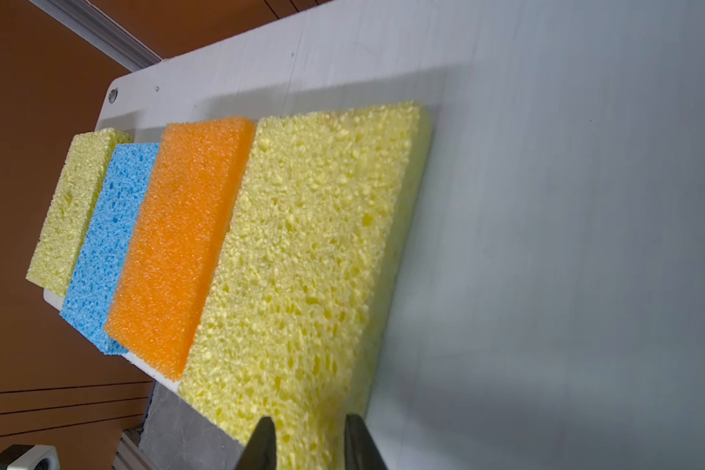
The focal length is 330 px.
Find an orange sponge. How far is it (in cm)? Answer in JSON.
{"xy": [186, 209], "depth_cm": 16.1}
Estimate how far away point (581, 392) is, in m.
0.081
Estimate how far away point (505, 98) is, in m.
0.108
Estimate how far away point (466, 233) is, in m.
0.105
